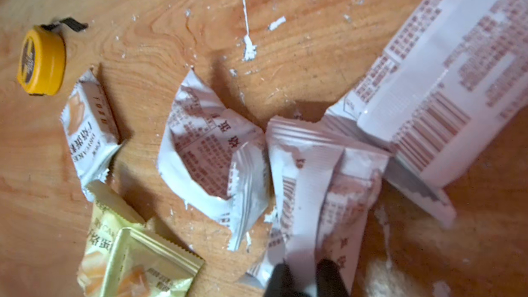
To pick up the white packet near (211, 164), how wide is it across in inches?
about 2.3 inches
